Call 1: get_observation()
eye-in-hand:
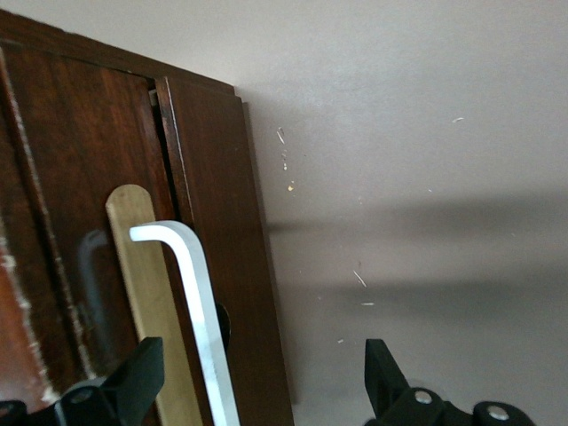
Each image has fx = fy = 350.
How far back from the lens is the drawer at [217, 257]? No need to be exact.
234 millimetres

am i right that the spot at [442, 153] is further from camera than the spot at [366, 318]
no

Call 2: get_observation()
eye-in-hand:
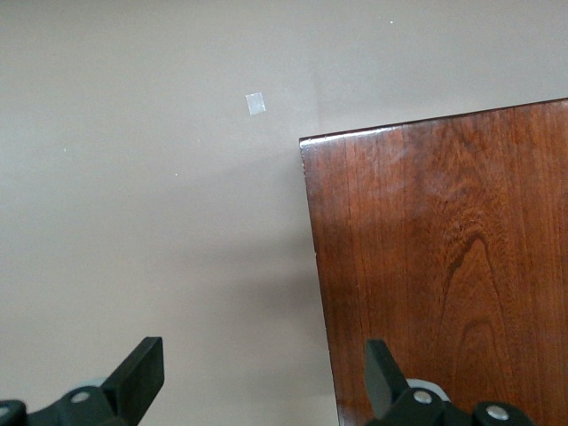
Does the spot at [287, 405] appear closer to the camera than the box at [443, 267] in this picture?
no

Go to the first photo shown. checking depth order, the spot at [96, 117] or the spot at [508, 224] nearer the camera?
the spot at [96, 117]

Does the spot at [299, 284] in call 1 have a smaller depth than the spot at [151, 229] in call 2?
yes

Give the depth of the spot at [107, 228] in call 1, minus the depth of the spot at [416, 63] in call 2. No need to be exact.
-348 millimetres

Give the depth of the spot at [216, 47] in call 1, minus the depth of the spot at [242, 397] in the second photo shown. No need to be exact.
-301 millimetres

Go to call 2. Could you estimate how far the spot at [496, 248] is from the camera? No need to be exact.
331 millimetres

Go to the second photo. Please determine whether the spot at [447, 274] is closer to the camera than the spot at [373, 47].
yes

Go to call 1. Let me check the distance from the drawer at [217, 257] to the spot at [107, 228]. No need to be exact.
88 millimetres

